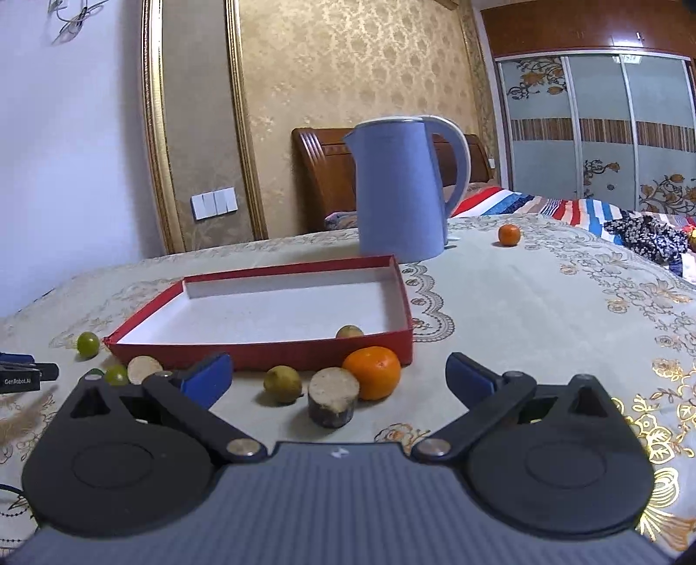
Prompt: What's the distance between pixel (x=396, y=410) and pixel (x=557, y=176)? [m]
Response: 3.62

Prompt: Depth to pixel (x=396, y=410), please. [m]
Response: 0.21

Prompt: Between pixel (x=310, y=139) and pixel (x=557, y=176), what's closest to the camera?
Response: pixel (x=310, y=139)

Prompt: At what distance from the camera does pixel (x=124, y=348) appear? [m]
Response: 0.28

Prompt: Pixel (x=392, y=69) and pixel (x=124, y=348): distance? [m]
Response: 2.03

Prompt: how far apart pixel (x=283, y=52) and pixel (x=310, y=139)
[m]
Response: 0.46

Prompt: i need the depth for pixel (x=392, y=69)
[m]
Response: 1.69

Prompt: distance camera pixel (x=283, y=52)
[m]
Response: 1.23

